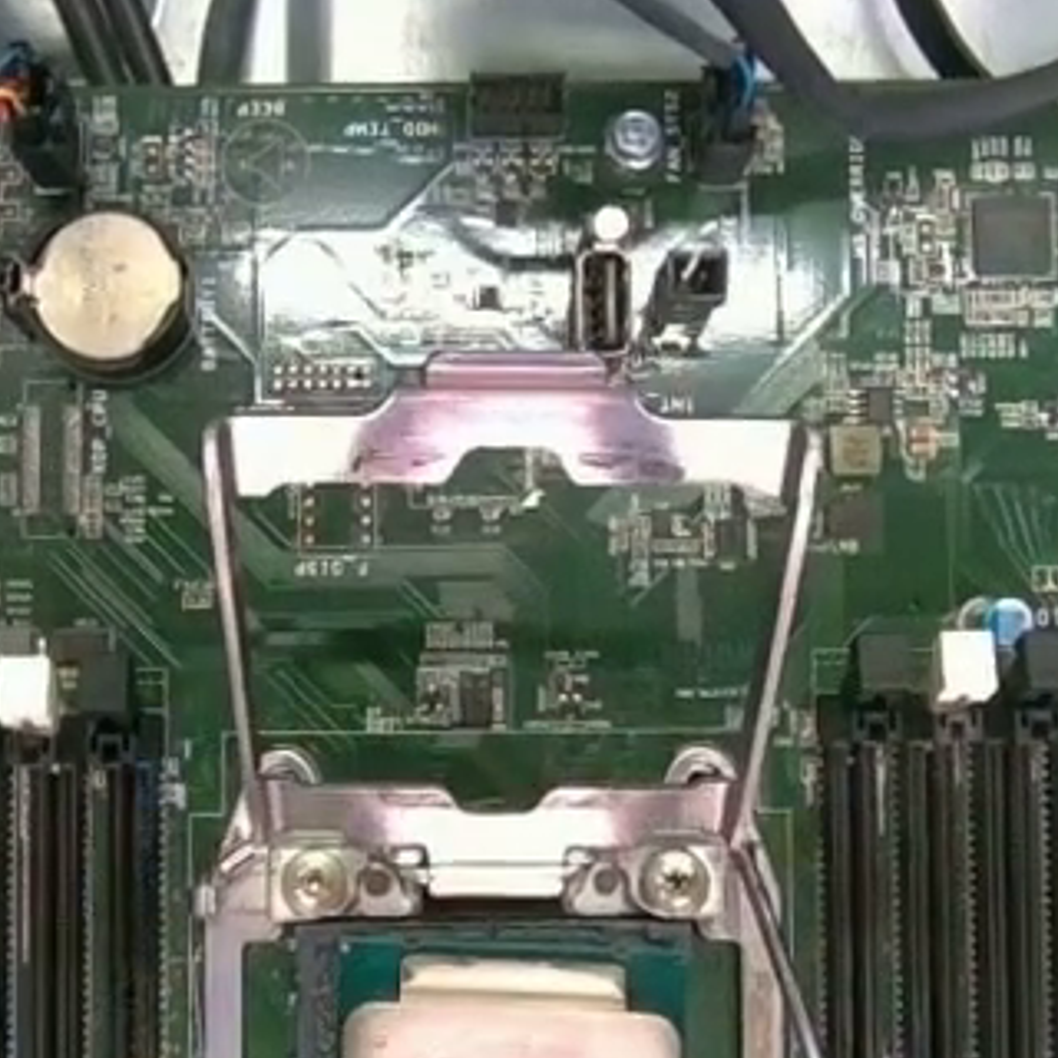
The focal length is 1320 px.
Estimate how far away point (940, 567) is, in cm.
17.6
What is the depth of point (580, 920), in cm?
17.0
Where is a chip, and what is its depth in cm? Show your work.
Location: (1006, 223)
Opposite edges: (970, 238), (1053, 238)
Size in pixels = 1053 - 970 = 83 px
Actual size: about 1.1 cm
Distance = focal length * actual size / size in pixels = 1320 * 1.1 / 83 = 17.5 cm
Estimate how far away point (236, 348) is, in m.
0.178
